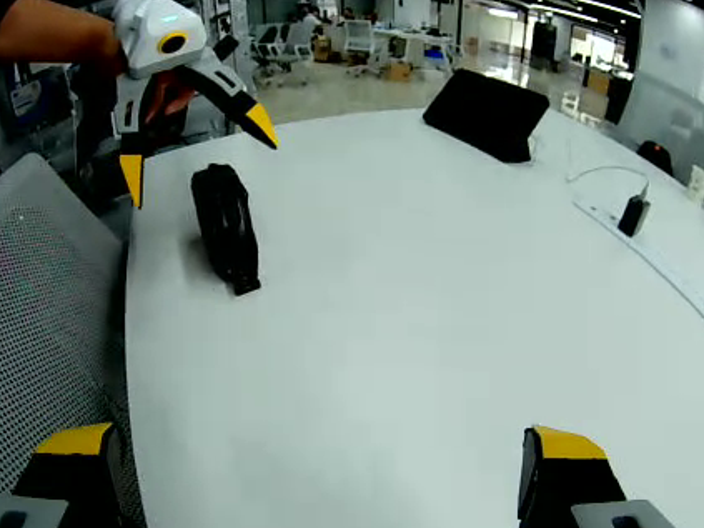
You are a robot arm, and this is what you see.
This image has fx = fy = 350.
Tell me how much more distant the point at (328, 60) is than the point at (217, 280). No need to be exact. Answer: 397 centimetres
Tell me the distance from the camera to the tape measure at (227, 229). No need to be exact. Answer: 29 centimetres
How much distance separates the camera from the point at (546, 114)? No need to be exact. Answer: 78 centimetres
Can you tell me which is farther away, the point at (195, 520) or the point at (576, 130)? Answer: the point at (576, 130)
